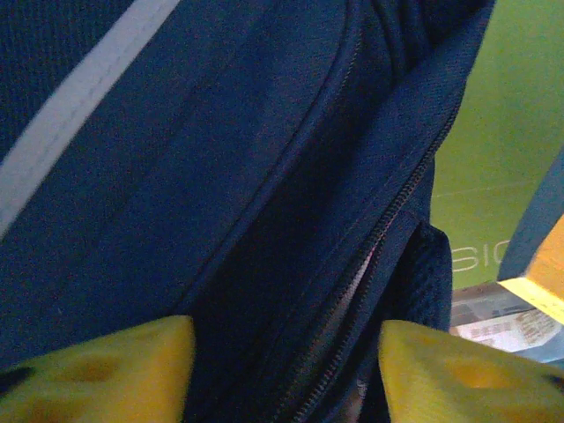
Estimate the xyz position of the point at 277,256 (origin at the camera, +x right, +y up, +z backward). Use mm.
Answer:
(-1, -13, -102)

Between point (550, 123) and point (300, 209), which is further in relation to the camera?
point (550, 123)

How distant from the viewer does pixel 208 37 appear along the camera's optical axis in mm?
102

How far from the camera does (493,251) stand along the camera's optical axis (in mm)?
197

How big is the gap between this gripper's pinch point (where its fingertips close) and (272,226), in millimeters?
31

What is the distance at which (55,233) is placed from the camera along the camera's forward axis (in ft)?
0.31

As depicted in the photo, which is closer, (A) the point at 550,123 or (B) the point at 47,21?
(B) the point at 47,21

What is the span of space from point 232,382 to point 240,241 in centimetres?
4.1

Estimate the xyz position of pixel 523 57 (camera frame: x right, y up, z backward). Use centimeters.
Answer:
(13.3, 8.5, -18.7)

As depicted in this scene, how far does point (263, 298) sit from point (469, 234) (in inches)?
5.73

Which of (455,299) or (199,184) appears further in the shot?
(455,299)

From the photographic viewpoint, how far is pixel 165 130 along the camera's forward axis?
97 millimetres

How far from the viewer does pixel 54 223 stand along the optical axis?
0.313 feet

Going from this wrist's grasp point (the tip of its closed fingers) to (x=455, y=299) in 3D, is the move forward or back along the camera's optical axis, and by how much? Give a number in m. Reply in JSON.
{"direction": "forward", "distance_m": 0.098}

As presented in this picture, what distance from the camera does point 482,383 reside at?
70 millimetres

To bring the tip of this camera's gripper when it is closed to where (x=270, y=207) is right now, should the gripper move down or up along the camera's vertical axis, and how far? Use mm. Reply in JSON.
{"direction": "up", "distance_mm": 35}

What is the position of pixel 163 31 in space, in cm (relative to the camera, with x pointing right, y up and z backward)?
(-3.4, 5.2, -9.7)

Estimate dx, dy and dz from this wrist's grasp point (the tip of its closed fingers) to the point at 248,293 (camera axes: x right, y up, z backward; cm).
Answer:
(-1.1, 1.0, -0.6)

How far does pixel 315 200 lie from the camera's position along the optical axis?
106 millimetres

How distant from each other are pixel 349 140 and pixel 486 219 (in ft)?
0.42

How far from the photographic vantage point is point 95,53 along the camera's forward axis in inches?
3.67

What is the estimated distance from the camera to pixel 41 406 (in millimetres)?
58

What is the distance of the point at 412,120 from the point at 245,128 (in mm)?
52

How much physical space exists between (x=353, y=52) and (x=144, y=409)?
0.370 feet

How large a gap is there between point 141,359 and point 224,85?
7.8 centimetres
